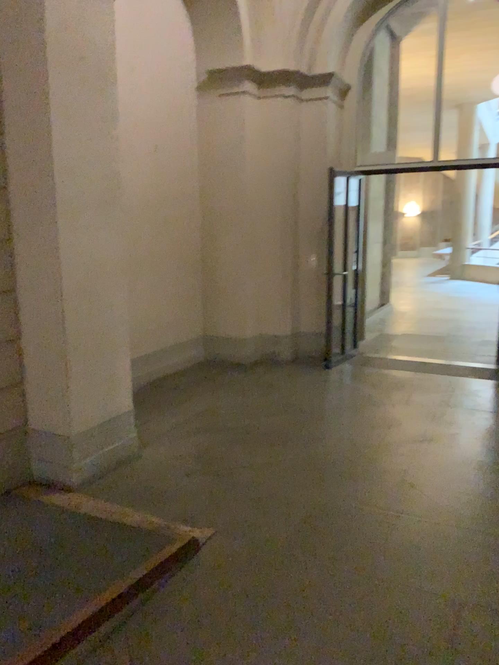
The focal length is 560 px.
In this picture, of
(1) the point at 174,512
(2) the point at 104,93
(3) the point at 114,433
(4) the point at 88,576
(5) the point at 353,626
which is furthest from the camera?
(3) the point at 114,433

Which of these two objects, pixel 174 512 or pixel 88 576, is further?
pixel 174 512

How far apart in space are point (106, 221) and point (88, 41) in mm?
985

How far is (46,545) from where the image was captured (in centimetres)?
261

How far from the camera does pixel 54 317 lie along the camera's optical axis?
313 cm

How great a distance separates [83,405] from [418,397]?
9.67 ft

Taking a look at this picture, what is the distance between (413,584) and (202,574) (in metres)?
0.91

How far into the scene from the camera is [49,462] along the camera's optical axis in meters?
3.30

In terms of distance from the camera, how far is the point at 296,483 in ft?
11.0

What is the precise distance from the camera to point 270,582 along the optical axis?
7.92ft

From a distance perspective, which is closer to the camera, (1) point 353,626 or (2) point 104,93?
(1) point 353,626

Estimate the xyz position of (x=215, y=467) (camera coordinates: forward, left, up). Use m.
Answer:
(3.57, 0.22, -0.88)

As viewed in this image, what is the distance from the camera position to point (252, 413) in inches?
180

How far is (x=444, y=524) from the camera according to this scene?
2871 millimetres

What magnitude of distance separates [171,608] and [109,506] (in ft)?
2.82

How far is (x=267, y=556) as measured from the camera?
102 inches

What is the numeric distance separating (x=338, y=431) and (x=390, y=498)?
1.06 m

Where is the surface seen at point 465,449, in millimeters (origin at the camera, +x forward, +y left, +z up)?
(3836, -1481, -820)

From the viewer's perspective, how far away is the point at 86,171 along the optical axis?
3.16 meters

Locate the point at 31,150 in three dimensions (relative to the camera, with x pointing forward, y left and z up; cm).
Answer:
(304, 120, 98)

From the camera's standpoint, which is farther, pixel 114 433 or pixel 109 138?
pixel 114 433

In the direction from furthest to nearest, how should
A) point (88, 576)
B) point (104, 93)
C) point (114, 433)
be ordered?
point (114, 433), point (104, 93), point (88, 576)

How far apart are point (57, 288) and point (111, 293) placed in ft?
1.34
